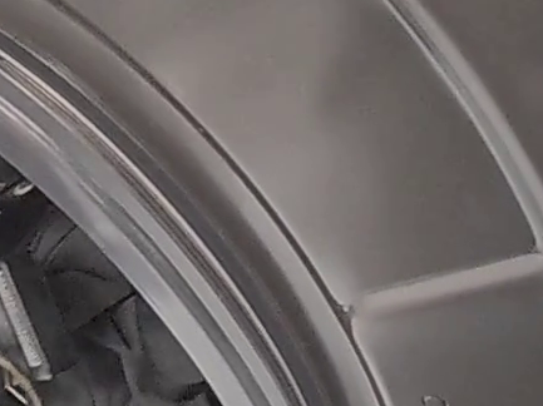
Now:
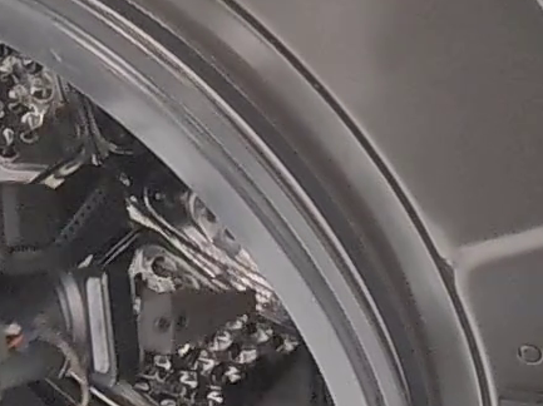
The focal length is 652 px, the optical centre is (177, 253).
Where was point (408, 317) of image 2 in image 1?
[313, 364]
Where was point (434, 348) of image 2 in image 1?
[343, 395]
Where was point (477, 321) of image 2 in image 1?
[379, 370]
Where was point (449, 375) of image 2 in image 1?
out of view
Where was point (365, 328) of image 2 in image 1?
[272, 375]
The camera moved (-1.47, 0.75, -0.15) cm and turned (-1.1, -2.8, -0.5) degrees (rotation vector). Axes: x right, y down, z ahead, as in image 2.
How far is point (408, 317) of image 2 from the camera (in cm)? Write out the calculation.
In image 1: (313, 364)
Lens distortion: too large to triangulate
Estimated depth: about 13.9 cm
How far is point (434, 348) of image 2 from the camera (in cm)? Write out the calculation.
In image 1: (343, 395)
Lens distortion: too large to triangulate
Estimated depth: about 14.0 cm
